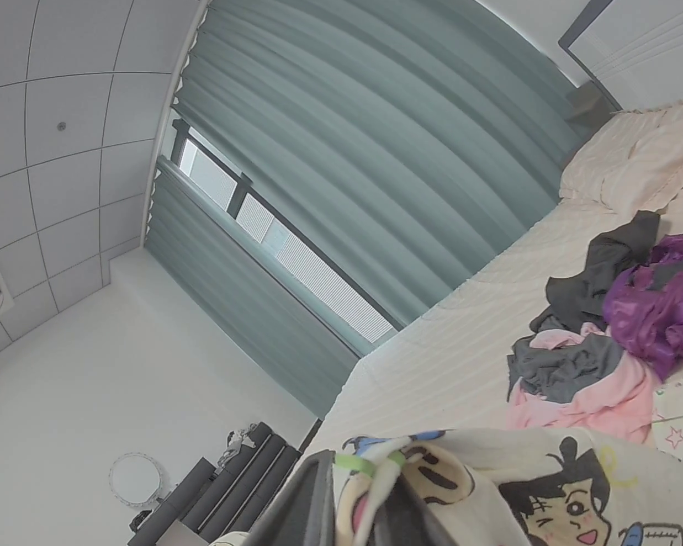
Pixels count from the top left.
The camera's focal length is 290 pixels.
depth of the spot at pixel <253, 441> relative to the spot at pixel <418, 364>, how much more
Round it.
Around 4 ft
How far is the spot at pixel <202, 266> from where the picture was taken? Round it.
Around 9 ft
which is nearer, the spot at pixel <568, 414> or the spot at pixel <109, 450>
The spot at pixel <568, 414>
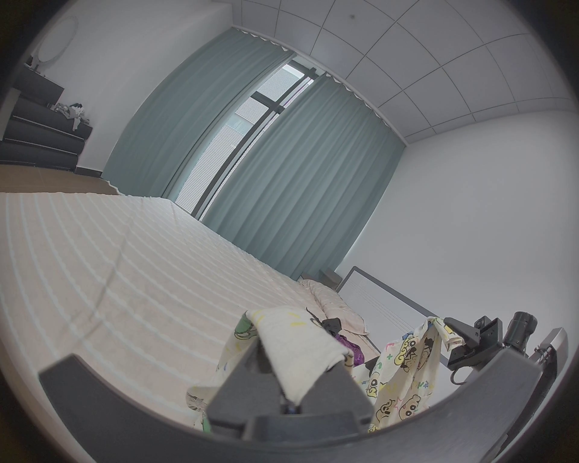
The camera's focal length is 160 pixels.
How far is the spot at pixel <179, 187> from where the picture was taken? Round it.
Around 5 ft
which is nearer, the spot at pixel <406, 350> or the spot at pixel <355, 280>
The spot at pixel <406, 350>
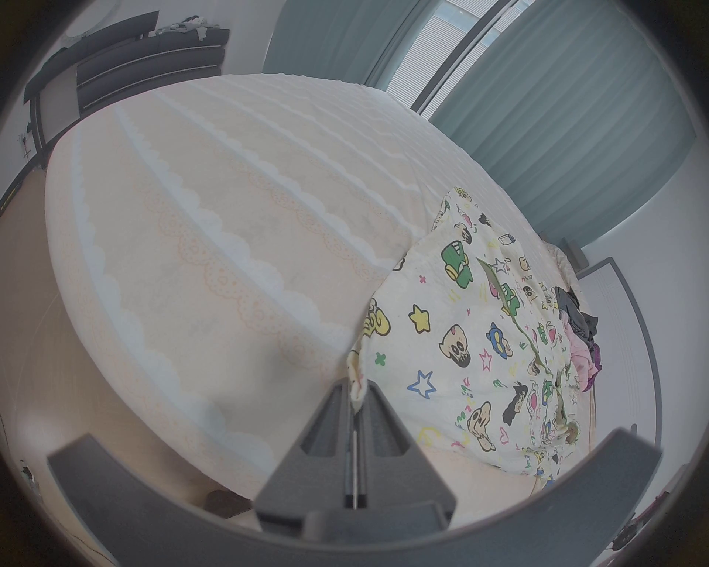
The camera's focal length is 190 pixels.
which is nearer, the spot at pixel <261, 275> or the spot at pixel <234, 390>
The spot at pixel <234, 390>
